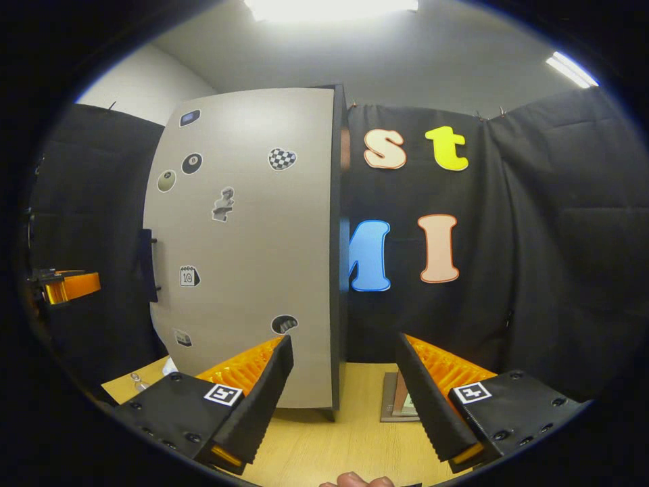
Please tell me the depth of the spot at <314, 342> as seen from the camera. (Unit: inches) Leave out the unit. 14.3
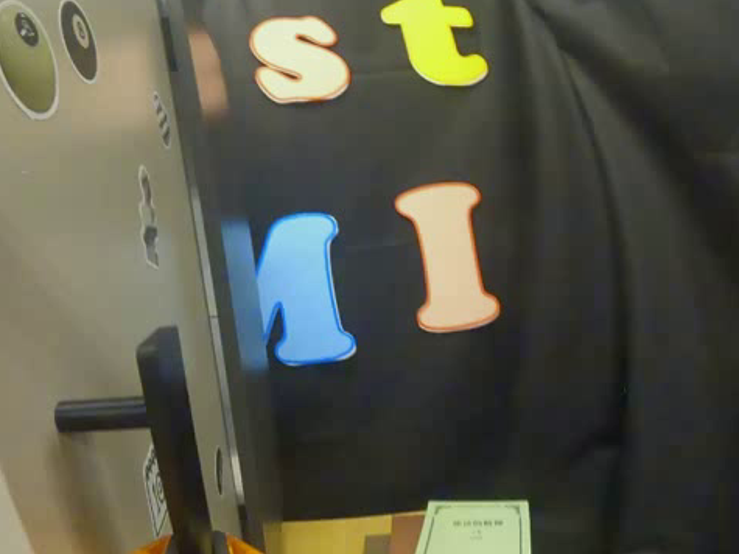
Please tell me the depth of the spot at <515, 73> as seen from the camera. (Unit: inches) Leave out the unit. 39.7
